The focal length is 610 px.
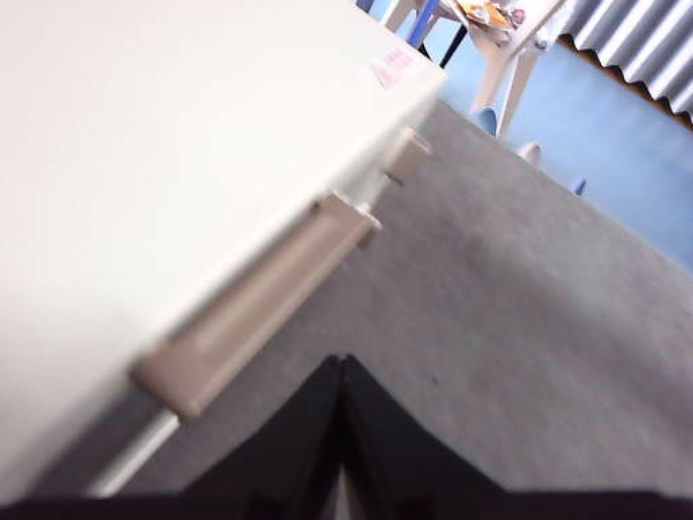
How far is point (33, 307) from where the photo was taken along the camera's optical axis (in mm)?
201

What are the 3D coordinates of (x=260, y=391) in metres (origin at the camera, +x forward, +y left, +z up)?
(0.440, 0.062, -0.094)

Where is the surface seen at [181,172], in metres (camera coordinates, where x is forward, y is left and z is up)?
(0.260, 0.070, 0.037)

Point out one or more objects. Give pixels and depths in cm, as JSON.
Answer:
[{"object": "tan bar handle", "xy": [260, 309], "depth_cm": 25.3}]

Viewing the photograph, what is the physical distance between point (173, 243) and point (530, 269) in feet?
1.58

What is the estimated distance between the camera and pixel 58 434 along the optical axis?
0.19 metres

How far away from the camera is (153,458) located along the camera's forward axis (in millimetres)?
385

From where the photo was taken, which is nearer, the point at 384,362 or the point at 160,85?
the point at 160,85

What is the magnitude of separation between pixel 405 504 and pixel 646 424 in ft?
1.90

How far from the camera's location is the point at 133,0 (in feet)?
1.05

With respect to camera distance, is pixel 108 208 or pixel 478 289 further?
pixel 478 289

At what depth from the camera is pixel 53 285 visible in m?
0.21

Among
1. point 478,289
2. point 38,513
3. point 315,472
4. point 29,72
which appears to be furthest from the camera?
point 478,289

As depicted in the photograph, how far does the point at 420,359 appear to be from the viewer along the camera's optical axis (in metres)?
0.51

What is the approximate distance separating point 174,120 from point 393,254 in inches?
12.98

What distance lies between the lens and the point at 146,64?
29.3 cm

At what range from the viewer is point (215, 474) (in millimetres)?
84

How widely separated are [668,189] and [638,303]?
7.781ft
